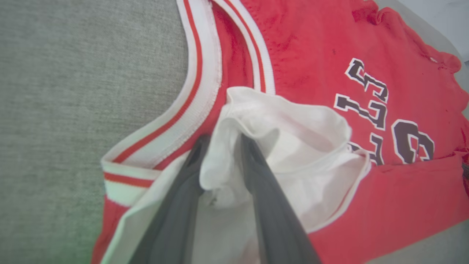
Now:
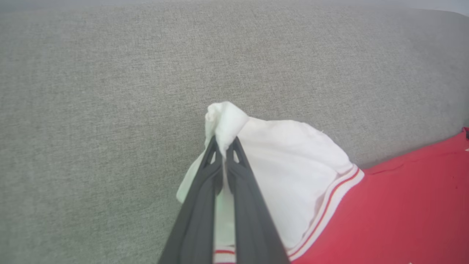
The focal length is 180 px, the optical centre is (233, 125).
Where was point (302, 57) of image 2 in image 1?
out of view
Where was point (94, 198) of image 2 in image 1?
out of view
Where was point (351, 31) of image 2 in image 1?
out of view
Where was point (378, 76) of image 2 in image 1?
out of view
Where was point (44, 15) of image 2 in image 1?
out of view
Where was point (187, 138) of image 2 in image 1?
out of view
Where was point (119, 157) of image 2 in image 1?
out of view
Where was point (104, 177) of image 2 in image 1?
out of view
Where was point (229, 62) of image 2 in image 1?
out of view
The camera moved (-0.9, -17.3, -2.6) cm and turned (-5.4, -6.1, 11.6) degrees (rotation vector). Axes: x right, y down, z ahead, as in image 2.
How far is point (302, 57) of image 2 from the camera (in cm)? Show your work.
Same point in image 1: out of view, so can't triangulate
Depth ≈ 20.6 cm
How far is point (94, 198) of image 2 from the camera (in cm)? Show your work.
Same point in image 1: out of view, so can't triangulate
Depth ≈ 13.5 cm
